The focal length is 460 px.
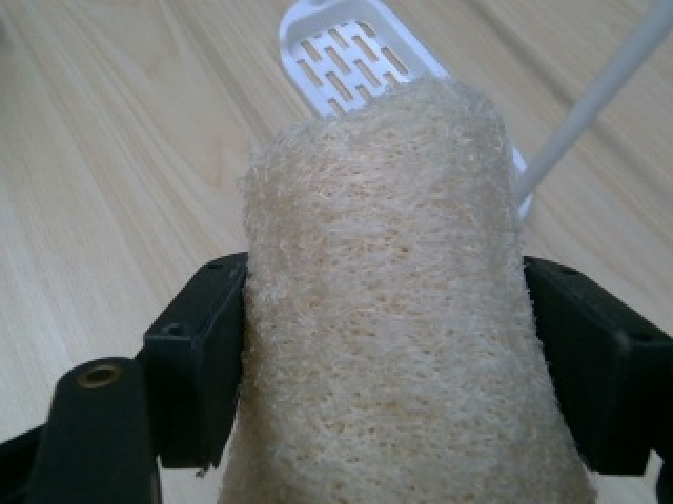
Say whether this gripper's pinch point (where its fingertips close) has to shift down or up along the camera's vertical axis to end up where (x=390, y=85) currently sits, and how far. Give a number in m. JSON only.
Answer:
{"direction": "up", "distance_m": 0.097}

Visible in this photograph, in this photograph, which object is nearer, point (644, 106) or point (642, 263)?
point (642, 263)

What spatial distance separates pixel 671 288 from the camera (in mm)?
213

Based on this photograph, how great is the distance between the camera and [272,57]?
254 mm

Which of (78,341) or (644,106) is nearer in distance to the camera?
(78,341)

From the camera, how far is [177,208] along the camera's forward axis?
0.711 ft

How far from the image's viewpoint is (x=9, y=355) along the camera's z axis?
18.8 cm

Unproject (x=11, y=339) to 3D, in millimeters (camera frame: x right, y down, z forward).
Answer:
(-136, 37, 191)

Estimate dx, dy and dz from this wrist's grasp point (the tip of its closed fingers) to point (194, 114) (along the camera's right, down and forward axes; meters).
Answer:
(-0.083, -0.078, 0.125)

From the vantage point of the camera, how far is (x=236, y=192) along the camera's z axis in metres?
0.22

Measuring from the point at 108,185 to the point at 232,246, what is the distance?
0.07 meters

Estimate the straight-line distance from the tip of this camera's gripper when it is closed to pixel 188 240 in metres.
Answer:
0.13

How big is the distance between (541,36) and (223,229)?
22.0 centimetres

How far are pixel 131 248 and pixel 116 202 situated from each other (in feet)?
0.09

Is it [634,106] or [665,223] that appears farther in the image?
[634,106]

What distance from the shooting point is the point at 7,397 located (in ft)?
0.60

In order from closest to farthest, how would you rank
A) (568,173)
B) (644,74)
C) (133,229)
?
(133,229)
(568,173)
(644,74)

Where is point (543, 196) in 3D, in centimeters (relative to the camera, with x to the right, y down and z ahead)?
(10.5, -2.8, 23.0)

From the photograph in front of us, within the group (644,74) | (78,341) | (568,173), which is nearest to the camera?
(78,341)

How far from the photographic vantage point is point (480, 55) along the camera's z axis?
0.26 metres

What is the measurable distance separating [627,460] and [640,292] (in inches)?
7.04

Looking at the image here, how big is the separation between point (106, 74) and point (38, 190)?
7.4 centimetres

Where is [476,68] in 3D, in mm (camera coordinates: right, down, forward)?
(80, -105, 260)

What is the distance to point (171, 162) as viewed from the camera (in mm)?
226

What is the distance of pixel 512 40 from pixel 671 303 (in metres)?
0.17

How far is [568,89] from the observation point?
0.846ft

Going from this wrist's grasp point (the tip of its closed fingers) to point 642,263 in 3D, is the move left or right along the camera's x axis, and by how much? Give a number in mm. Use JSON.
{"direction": "right", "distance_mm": 138}
